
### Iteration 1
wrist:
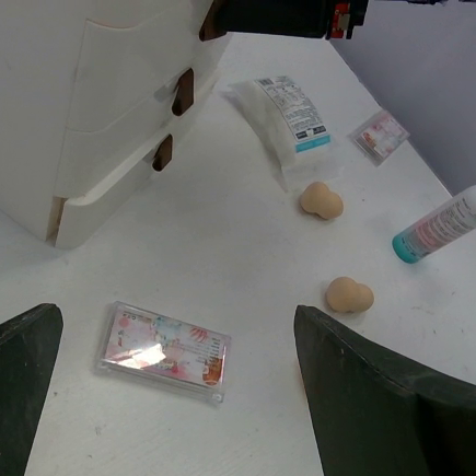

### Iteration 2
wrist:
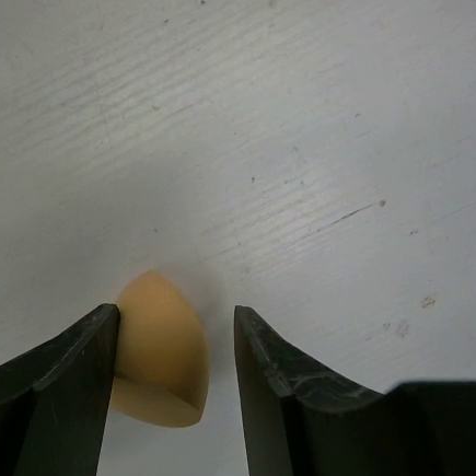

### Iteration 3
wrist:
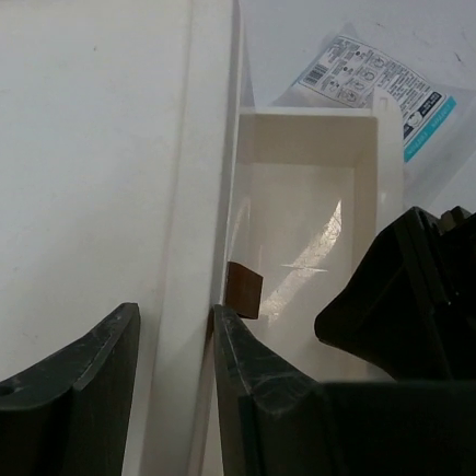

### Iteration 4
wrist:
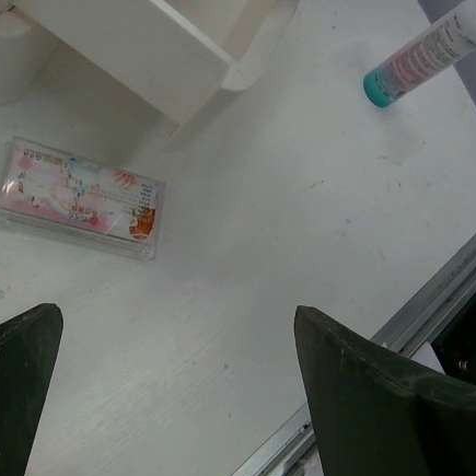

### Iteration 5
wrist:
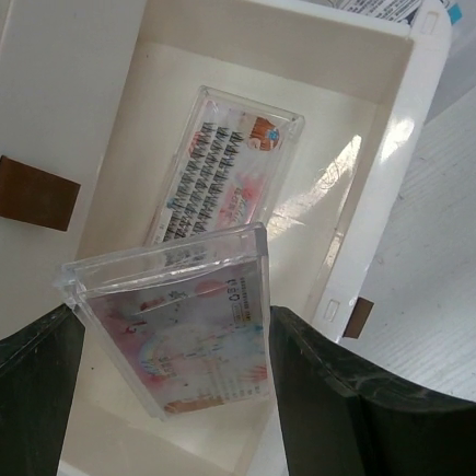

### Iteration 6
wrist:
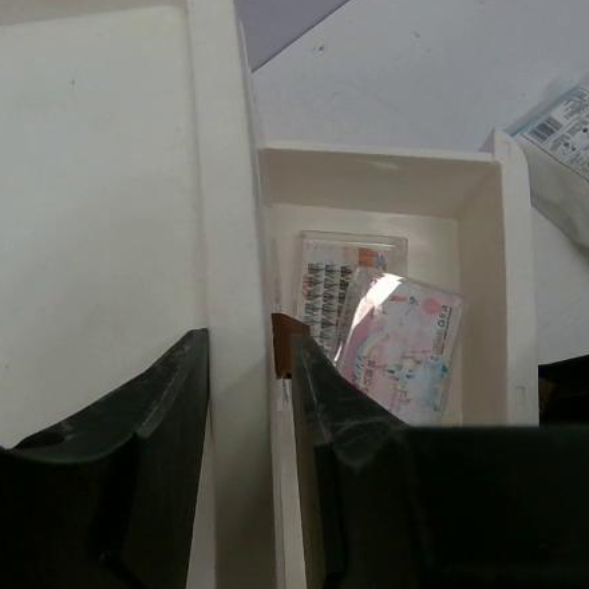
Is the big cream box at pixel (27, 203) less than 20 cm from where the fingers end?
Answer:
Yes
